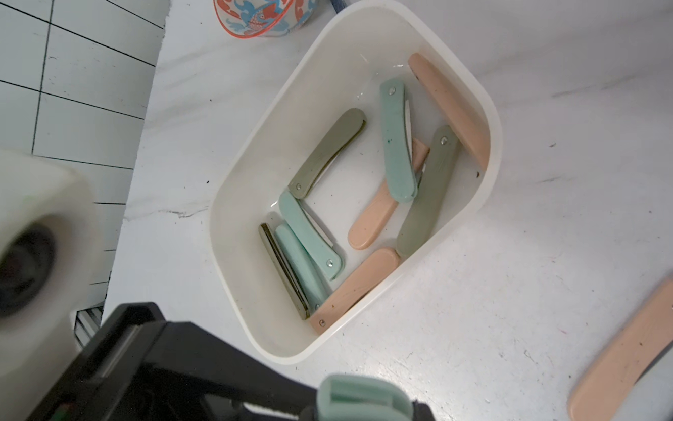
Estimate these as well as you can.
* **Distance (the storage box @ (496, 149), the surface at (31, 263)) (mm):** 189
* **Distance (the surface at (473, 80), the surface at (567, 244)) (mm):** 118
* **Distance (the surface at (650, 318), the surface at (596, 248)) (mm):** 45
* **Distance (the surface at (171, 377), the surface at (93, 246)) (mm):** 46
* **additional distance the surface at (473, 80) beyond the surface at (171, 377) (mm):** 80
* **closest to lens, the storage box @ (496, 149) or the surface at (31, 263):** surface at (31, 263)
